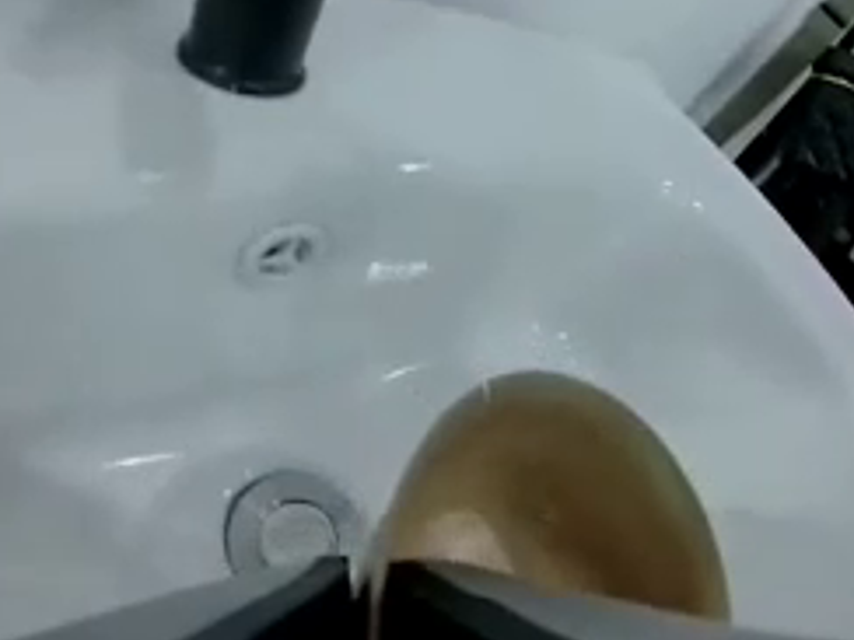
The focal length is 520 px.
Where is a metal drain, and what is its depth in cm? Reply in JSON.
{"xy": [292, 522], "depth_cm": 22.3}
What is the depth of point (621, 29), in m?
0.333
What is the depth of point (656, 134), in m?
0.298
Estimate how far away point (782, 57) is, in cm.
39.6
